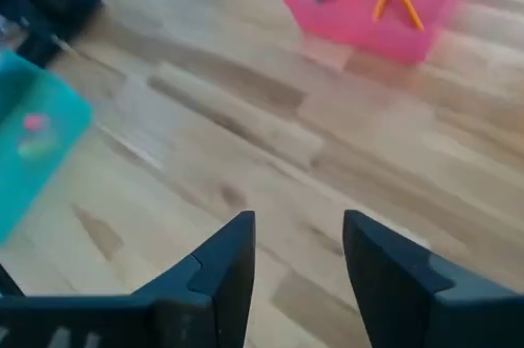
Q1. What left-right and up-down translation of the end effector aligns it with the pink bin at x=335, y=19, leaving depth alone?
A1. Right 62 millimeters; up 78 millimeters

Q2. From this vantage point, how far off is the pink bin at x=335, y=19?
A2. 388 millimeters

